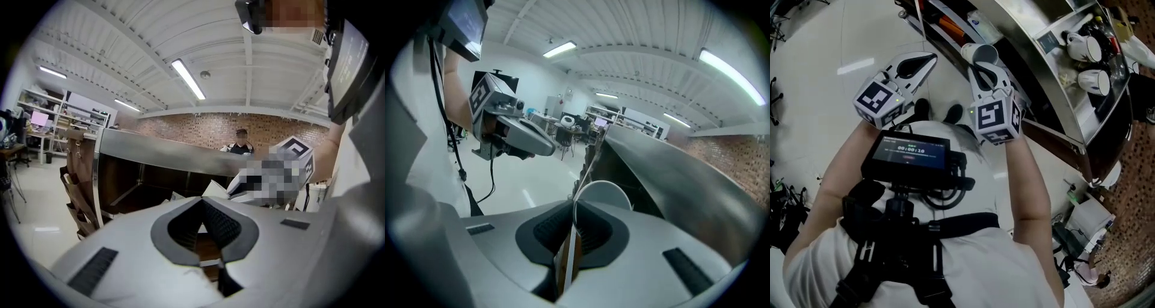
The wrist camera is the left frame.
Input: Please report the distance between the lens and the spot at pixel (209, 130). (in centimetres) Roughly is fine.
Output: 246 cm
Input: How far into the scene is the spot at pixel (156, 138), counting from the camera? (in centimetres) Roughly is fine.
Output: 24 cm
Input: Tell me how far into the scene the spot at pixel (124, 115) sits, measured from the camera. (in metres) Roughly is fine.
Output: 3.32 m
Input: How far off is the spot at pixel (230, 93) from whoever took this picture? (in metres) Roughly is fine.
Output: 2.00 m
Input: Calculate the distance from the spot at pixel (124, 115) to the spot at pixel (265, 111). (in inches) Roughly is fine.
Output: 207 in
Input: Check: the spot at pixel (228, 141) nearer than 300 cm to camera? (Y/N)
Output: Y
